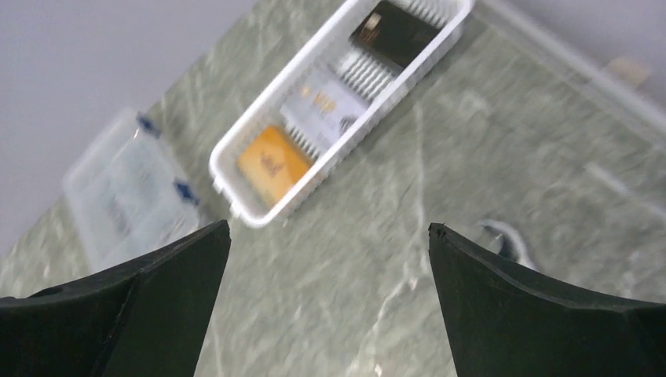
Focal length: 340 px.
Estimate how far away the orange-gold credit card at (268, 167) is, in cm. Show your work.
Physical size ≈ 5.9 cm
Opposite edges: (251, 184), (294, 144)
Apparent size = √((294 − 251)² + (184 − 144)²) = 59 px
Depth = focal length × physical size / apparent size = 340 × 5.9 / 59 = 34.0 cm
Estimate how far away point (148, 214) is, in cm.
35.9
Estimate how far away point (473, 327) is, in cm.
9.9
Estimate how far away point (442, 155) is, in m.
0.291
